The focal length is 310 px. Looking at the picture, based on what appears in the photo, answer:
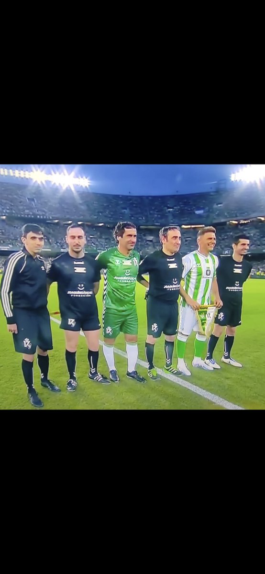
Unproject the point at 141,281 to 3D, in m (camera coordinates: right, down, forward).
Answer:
(0.07, -0.05, 2.54)

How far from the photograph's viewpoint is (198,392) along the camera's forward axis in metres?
2.56

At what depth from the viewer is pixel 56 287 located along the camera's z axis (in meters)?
2.45

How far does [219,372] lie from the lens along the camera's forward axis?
2664 mm

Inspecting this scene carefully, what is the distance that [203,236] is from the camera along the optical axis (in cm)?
253

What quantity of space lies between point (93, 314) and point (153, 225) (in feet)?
2.92

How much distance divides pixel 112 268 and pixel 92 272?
0.53ft

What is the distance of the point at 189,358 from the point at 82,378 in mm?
931

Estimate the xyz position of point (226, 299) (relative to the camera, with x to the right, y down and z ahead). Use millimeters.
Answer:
(825, 107, 2680)

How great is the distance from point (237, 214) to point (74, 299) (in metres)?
1.53

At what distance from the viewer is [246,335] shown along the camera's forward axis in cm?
269

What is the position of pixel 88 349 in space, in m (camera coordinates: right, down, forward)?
(-0.37, 0.53, 2.57)

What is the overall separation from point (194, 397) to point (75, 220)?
1.75 metres

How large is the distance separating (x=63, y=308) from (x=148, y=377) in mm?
921

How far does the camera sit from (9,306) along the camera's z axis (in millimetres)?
2375

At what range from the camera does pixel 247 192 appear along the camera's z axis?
2.52m

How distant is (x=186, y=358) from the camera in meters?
2.67

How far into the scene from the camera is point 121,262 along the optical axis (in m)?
2.47
